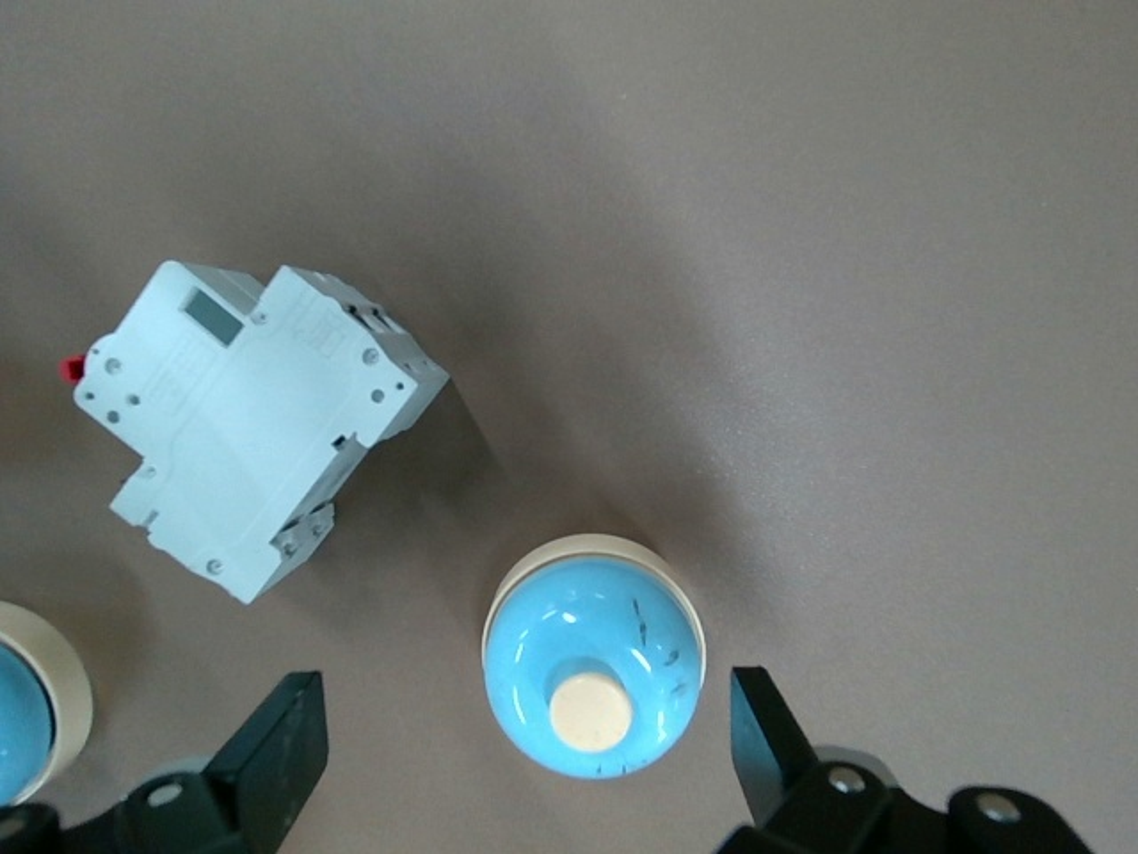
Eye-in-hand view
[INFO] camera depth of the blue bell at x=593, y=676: 163 millimeters
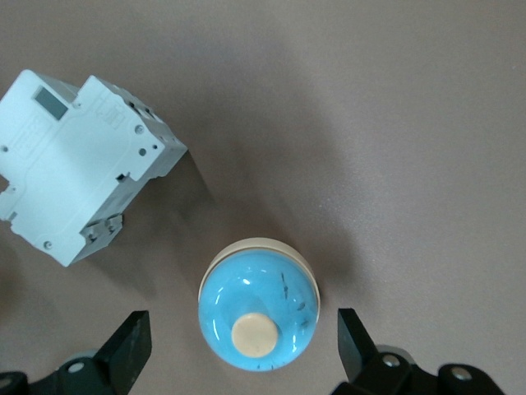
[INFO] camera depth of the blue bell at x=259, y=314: 134 millimeters
